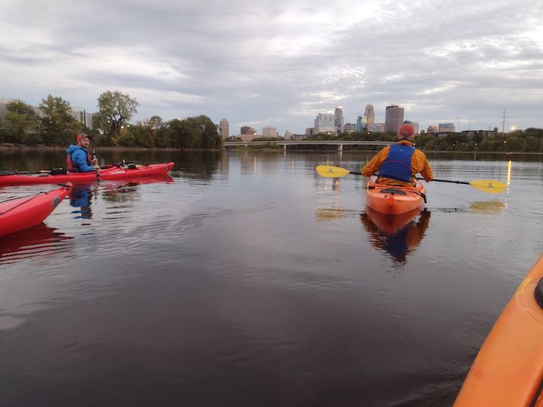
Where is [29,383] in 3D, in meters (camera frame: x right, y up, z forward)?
(-2.10, -1.56, 3.00)

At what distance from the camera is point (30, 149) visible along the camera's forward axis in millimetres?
72812

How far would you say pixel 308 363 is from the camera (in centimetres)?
330

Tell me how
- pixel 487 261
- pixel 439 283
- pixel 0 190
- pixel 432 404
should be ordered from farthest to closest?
pixel 0 190, pixel 487 261, pixel 439 283, pixel 432 404

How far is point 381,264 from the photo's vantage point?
6.06 meters

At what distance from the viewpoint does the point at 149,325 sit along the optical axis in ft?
13.0

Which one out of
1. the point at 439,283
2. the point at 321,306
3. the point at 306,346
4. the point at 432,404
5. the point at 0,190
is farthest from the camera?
the point at 0,190

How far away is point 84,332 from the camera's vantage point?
149 inches

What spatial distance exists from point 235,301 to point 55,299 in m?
2.37

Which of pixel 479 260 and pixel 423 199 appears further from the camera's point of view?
pixel 423 199

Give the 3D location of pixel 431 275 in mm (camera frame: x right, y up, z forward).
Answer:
(2589, -1163, 5590)

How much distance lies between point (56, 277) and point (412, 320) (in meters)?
5.09

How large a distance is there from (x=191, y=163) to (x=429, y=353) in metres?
38.5

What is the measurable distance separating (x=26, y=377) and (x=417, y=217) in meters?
9.61

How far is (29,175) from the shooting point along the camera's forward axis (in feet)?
51.4

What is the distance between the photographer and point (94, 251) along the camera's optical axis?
6492 millimetres

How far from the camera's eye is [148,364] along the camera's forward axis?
3.27m

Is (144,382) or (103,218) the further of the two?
(103,218)

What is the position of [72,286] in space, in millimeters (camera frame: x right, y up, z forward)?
(-2864, -1186, 4969)

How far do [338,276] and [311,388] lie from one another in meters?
2.63

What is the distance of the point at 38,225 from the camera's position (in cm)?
838

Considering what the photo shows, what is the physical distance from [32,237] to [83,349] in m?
5.16

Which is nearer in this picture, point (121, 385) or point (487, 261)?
point (121, 385)
